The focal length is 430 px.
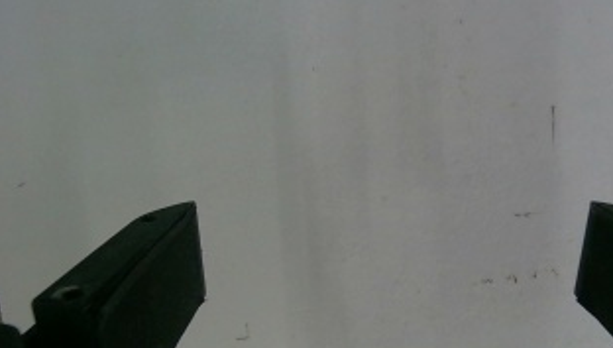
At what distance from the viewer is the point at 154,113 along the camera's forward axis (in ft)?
0.572

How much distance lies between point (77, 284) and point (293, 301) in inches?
4.70

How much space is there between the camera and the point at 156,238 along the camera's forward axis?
8.0cm

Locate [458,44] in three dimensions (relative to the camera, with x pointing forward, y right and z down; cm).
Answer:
(16.3, 5.9, -5.0)

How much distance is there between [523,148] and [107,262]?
6.02 inches

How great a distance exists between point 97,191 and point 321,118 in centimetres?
9.4

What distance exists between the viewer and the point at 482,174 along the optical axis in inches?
6.54

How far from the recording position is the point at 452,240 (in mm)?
169

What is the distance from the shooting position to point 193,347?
0.592ft

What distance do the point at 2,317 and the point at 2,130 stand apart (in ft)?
0.253

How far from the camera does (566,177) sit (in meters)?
0.164

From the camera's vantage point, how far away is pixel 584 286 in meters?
0.090

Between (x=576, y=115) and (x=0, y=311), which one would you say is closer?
(x=576, y=115)

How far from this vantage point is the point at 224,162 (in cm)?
17.4

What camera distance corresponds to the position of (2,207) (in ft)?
0.598

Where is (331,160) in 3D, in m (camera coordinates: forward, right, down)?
(0.170, 0.010, -0.005)

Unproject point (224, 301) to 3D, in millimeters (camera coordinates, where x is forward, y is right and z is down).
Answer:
(178, -33, 53)

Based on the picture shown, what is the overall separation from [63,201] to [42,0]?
7.7cm

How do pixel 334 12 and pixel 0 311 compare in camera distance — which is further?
pixel 0 311

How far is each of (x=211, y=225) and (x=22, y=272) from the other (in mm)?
80
